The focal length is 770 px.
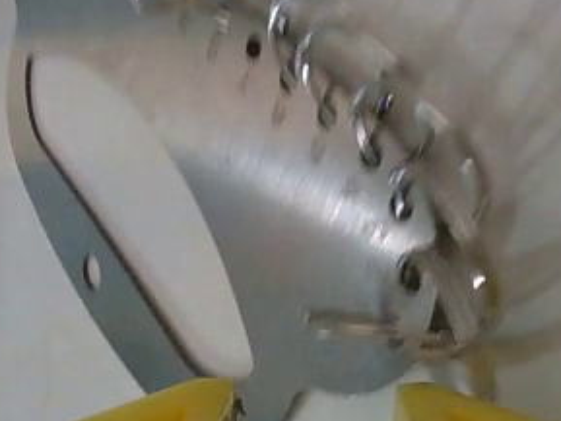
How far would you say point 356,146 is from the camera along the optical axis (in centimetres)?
10.8

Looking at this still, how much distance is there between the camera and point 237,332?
135 mm

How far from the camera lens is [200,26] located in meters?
0.134

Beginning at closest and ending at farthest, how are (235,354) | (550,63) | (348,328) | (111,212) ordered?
1. (550,63)
2. (348,328)
3. (235,354)
4. (111,212)

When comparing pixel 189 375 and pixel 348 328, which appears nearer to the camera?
pixel 348 328

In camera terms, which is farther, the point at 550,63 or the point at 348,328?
the point at 348,328

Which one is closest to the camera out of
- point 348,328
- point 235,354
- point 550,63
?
point 550,63

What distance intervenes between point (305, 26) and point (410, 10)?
0.019 meters

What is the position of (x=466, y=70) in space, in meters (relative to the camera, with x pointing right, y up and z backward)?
(0.024, 0.018, -0.097)

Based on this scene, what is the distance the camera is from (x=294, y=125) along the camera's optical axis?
118 millimetres

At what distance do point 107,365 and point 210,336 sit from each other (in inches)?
1.60

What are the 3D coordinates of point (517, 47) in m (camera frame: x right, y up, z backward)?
(0.029, 0.020, -0.092)

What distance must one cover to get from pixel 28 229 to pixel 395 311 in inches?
4.77

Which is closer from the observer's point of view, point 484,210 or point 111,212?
point 484,210

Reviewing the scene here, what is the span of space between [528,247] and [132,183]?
8.8 centimetres

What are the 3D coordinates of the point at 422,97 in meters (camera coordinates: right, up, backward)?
(0.019, 0.015, -0.103)

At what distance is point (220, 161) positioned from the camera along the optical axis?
0.133 meters

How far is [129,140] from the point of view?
0.156m

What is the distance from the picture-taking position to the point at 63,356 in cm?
18.7

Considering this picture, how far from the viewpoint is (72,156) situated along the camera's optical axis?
0.175 metres

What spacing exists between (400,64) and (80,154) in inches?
3.62

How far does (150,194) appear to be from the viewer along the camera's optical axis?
0.152 meters

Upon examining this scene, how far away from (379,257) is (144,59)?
0.223 feet
